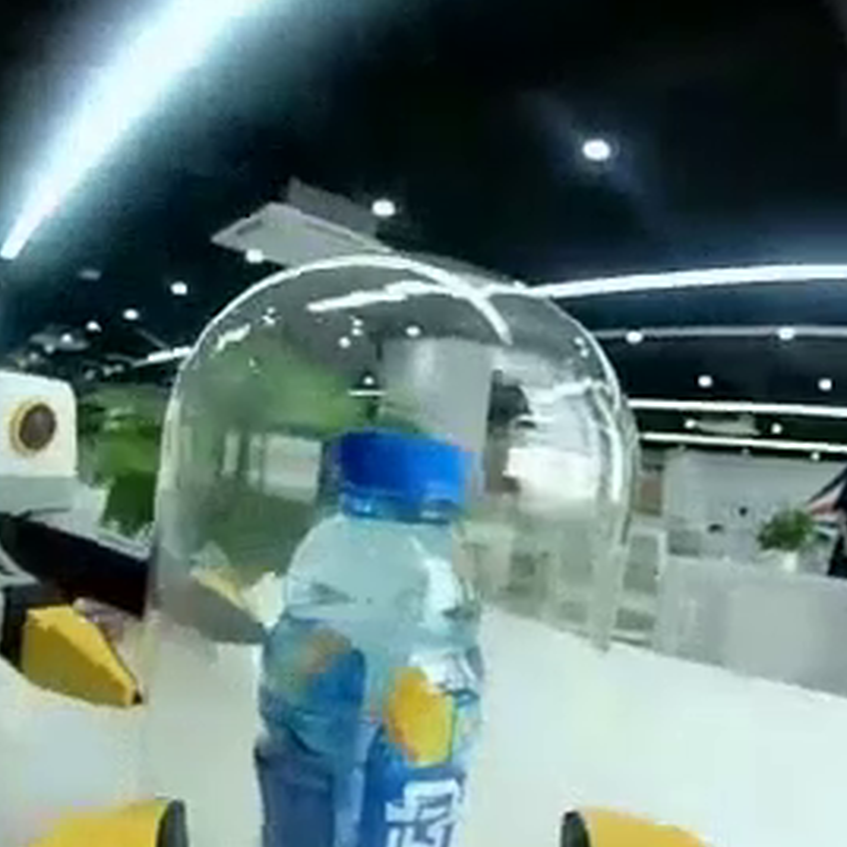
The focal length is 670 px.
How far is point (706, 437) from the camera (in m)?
5.12
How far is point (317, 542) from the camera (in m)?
0.20
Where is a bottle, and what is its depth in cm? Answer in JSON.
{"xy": [368, 668], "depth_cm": 18.1}
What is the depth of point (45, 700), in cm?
47.7
